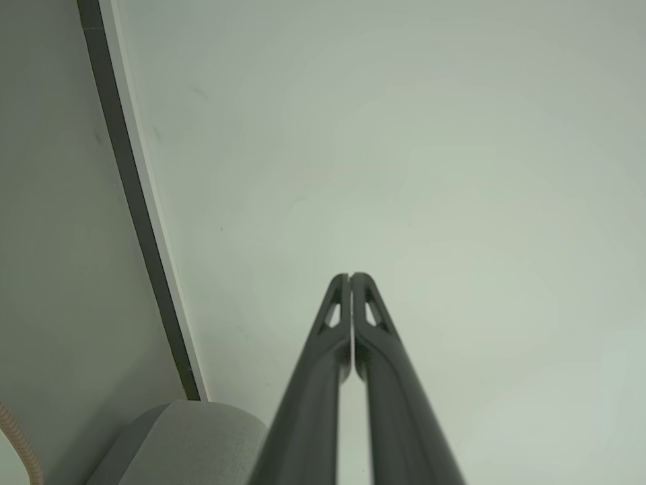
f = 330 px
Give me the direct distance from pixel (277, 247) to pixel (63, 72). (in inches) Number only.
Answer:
18.9
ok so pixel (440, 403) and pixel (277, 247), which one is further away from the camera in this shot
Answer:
pixel (440, 403)
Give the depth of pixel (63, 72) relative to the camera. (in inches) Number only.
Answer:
22.3
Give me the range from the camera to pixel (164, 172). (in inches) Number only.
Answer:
27.6
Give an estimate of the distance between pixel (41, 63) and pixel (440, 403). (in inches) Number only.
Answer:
43.8
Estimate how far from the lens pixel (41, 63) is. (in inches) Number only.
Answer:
20.7
